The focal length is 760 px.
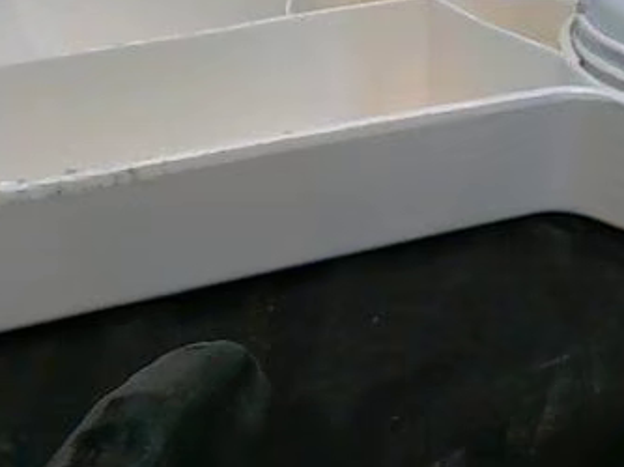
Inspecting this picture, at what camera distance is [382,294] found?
157 millimetres

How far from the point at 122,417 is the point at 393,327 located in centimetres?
8.1

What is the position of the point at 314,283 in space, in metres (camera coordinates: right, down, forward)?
(0.001, 0.011, 0.162)

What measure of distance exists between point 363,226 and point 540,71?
51 mm

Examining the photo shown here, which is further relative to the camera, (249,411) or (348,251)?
(348,251)

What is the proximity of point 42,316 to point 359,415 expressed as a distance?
0.067m

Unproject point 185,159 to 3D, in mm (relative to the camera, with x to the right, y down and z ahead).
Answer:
(-21, -13, 137)

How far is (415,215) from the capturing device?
15.8cm

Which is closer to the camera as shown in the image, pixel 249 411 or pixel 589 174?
pixel 249 411

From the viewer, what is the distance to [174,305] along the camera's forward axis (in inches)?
6.36

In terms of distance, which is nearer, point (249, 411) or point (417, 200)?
point (249, 411)

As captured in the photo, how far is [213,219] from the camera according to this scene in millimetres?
148

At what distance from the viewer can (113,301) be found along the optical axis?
158 mm

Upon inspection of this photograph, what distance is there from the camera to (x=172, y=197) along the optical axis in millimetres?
142

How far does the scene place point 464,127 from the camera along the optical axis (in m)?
0.143

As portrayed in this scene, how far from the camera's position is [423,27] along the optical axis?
18.1 centimetres

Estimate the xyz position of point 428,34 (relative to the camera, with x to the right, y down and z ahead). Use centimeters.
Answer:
(2.8, -4.8, 18.1)

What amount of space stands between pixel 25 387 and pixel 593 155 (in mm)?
120

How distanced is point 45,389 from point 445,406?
74mm

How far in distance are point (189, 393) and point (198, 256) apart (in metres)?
0.073

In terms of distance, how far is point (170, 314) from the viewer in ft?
0.523
